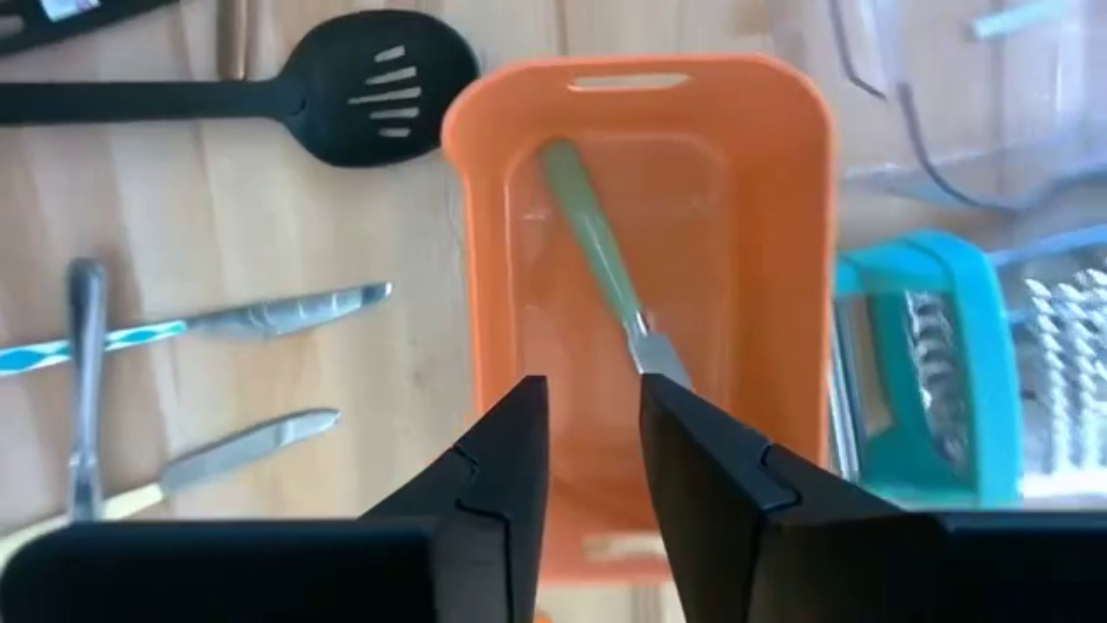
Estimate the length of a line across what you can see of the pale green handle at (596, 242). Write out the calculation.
True size ~ 10.1 cm
Edges: (551, 142), (637, 331)
Apparent size = sqrt((637 - 551)**2 + (331 - 142)**2) = 208 px
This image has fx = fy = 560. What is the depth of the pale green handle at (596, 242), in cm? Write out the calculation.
Distance = focal length * true size / apparent size = 560 * 10.1 / 208 = 27.2 cm
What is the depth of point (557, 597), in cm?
31.6
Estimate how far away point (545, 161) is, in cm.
27.3
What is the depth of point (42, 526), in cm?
31.1
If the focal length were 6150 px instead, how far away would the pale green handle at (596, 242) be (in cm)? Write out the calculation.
Distance = focal length * true size / apparent size = 6150 * 10.1 / 208 = 298.6 cm
